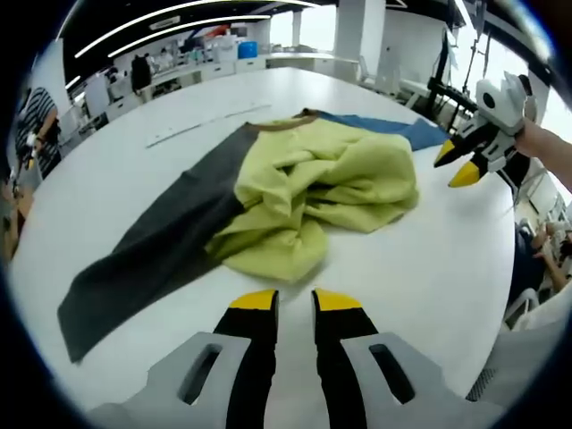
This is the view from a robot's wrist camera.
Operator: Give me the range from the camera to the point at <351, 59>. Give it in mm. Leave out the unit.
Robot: 2781
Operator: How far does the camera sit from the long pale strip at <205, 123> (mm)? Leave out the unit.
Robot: 318
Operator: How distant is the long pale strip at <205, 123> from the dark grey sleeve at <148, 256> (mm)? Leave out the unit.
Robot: 289
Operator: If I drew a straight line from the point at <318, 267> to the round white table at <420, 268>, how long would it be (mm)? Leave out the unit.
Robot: 100
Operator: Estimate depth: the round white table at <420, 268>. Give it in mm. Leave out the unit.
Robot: 143
